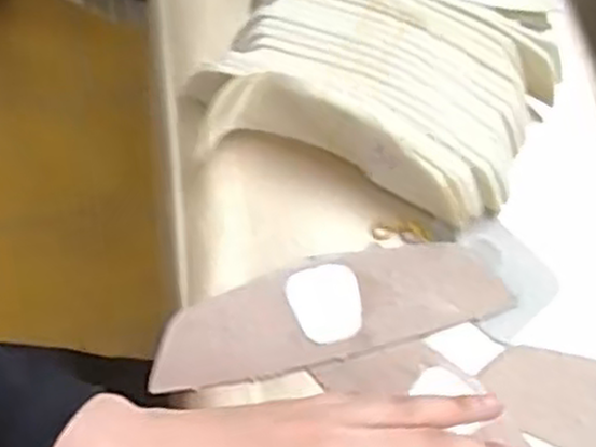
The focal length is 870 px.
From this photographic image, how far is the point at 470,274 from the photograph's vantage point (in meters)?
0.441

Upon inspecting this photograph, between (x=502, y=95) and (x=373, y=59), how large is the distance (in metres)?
0.069

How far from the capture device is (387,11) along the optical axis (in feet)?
1.494

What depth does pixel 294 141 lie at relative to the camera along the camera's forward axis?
1.528 feet

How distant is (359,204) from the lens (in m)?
0.463

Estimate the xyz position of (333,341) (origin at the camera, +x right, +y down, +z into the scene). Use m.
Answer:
(0.017, 0.058, 0.432)

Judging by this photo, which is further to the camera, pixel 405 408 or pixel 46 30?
pixel 46 30

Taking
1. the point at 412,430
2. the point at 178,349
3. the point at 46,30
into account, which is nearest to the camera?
the point at 412,430

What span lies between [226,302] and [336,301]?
0.181ft

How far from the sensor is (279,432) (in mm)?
352

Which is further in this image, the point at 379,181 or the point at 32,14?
the point at 32,14

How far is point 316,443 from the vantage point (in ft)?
1.145

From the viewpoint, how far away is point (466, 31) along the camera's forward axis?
0.458 meters

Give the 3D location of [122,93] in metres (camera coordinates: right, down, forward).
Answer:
(-0.257, -0.190, 1.255)

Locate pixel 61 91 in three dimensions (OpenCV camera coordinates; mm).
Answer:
(-351, -197, 1274)

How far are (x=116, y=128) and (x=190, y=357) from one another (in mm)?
853

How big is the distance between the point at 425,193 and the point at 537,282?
0.072 m

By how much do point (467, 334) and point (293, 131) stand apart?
13.7cm

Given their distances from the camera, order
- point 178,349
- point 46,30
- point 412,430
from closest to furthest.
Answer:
point 412,430, point 178,349, point 46,30

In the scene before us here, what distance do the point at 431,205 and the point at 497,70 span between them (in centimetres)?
7.7

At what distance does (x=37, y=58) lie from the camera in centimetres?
129.0

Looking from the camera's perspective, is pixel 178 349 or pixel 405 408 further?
pixel 178 349

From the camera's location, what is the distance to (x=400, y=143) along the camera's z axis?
17.12 inches
